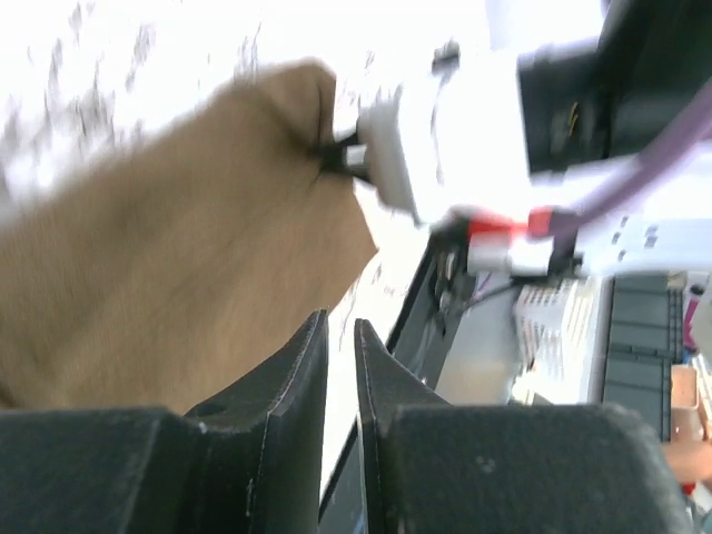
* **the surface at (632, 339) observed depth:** 228 centimeters
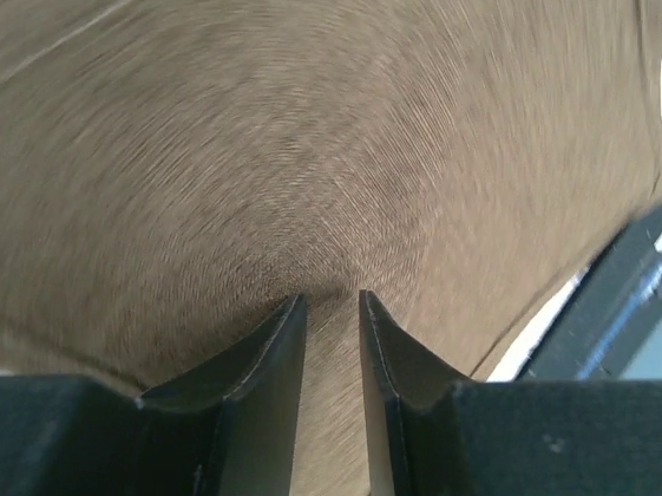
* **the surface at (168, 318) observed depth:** 13 centimeters
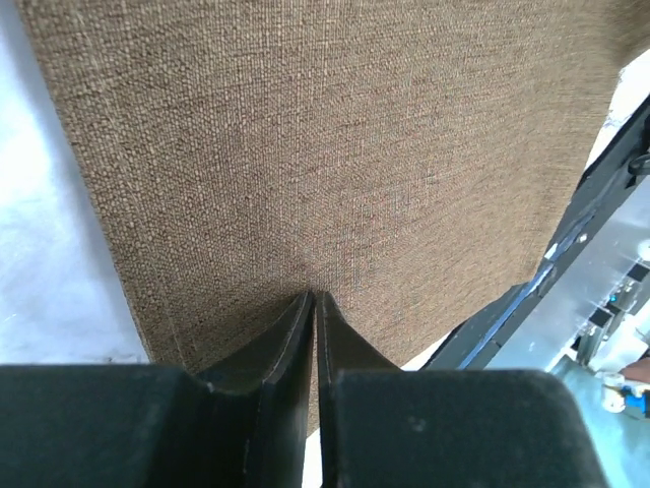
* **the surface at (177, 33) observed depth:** 8 centimeters
